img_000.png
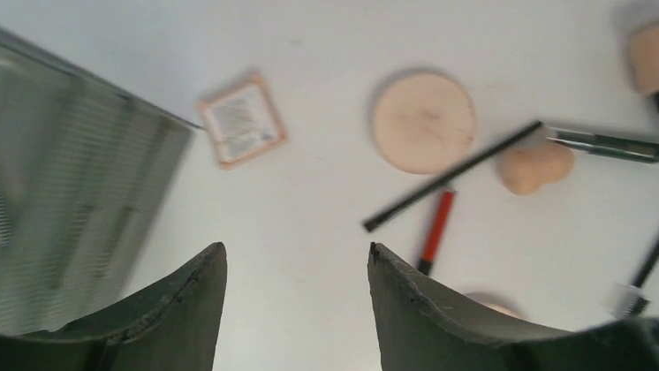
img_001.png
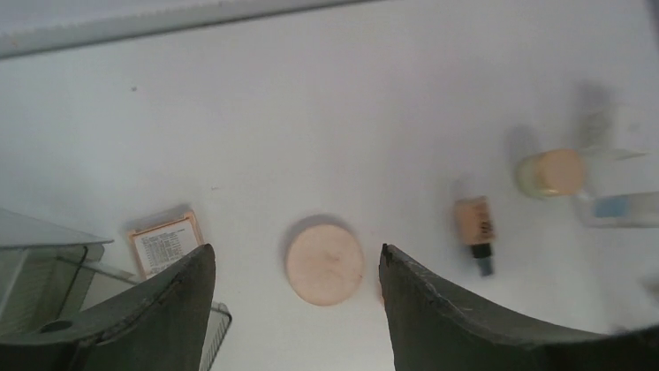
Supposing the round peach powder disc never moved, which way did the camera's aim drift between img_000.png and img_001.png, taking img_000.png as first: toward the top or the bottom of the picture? The top.
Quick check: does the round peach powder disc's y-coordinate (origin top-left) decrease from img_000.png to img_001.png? No.
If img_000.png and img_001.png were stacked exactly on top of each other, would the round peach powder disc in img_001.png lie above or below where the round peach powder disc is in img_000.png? Below.
